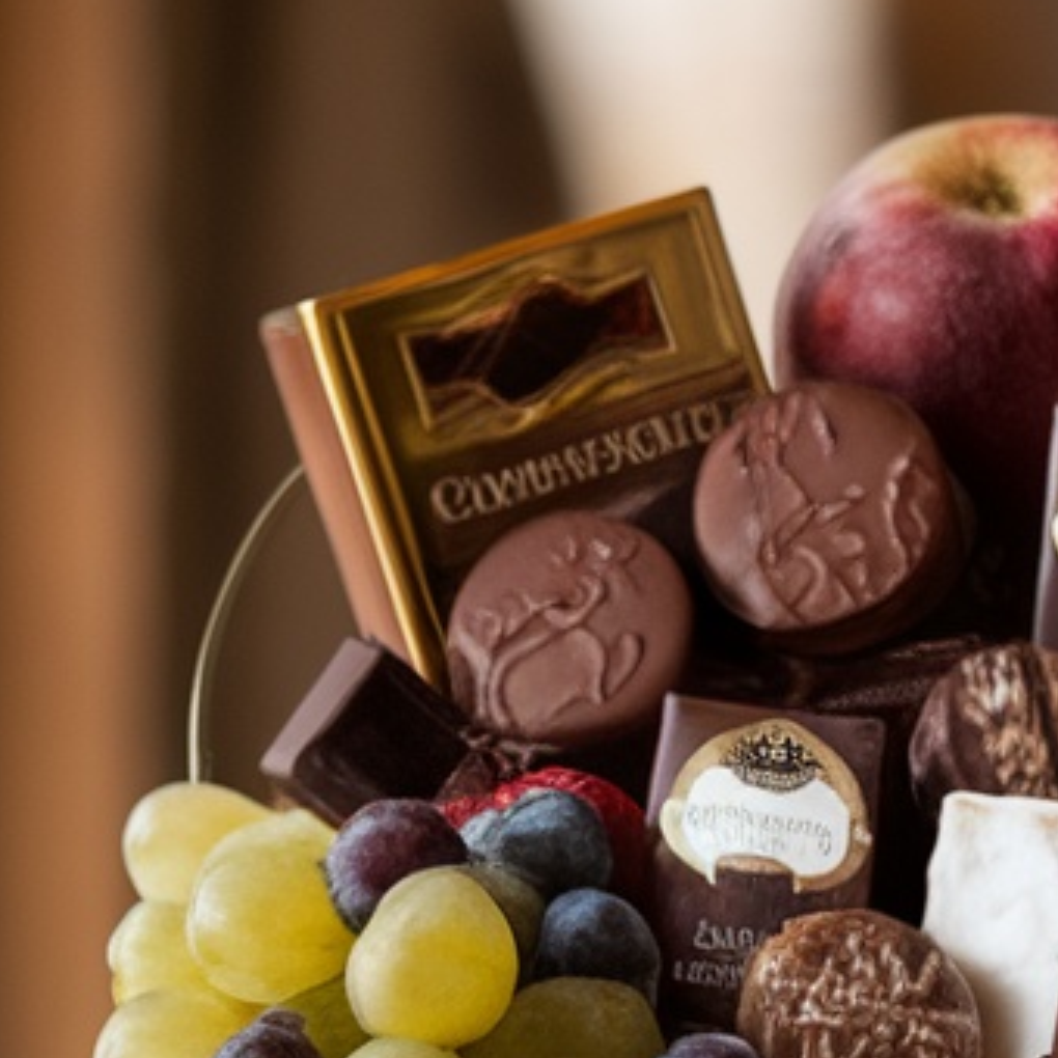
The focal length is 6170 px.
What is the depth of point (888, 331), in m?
1.18
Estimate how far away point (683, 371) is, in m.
1.17
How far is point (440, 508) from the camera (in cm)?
114.3
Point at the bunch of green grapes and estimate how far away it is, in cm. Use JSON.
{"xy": [402, 1003], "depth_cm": 99.8}
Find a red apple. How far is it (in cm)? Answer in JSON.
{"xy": [1006, 294], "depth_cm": 117.2}
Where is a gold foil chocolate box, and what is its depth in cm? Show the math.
Position in the image: (511, 399)
Edges: (315, 505), (732, 281)
Span in pixels = √((732 − 315)² + (505 − 281)²) = 473 px
Real span ≈ 8.9 cm
Depth = focal length × real span / span in pixels = 6170 × 8.9 / 473 = 116.1 cm
